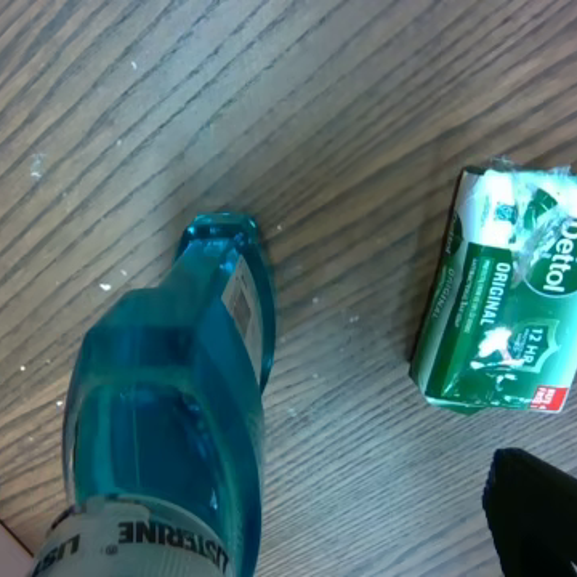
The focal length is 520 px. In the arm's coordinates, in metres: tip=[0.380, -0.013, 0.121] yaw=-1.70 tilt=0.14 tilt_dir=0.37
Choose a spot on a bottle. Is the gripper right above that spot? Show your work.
Bottle: at (177, 353)
Spot straight below the gripper: (229, 477)
Error right in the image ≈ -0.012 m
Error up in the image ≈ 0.020 m
Image right, in the arm's axes = (cos(yaw), sin(yaw)) = (cos(-1.70), sin(-1.70)) = (-0.129, -0.992)
Image up, in the arm's axes = (-sin(yaw), cos(yaw)) = (0.992, -0.129)
Move = error right * image right + error up * image up = -0.012 * (-0.129, -0.992) + 0.020 * (0.992, -0.129) = (0.021, 0.009) m
Target = tip + move = (0.380, -0.013) + (0.021, 0.009) = (0.401, -0.004) m
Distance to move = sqrt(0.021^2 + 0.009^2) = 0.023 m
Lined up (within 0.02 m)? 0.023 >= 0.02, so no
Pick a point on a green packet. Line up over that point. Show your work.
Green packet: at (540, 229)
Spot straight below the gripper: (229, 477)
Error right in the image ≈ 0.097 m
Error up in the image ≈ 0.028 m
Image right, in the arm's axes = (cos(yaw), sin(yaw)) = (cos(-1.70), sin(-1.70)) = (-0.129, -0.992)
Image up, in the arm's axes = (-sin(yaw), cos(yaw)) = (0.992, -0.129)
Move = error right * image right + error up * image up = 0.097 * (-0.129, -0.992) + 0.028 * (0.992, -0.129) = (0.015, -0.100) m
Target = tip + move = (0.380, -0.013) + (0.015, -0.100) = (0.395, -0.113) m
Distance to move = sqrt(0.015^2 + (-0.100)^2) = 0.101 m
Lined up already (within 0.02 m)? 0.101 >= 0.02, so no
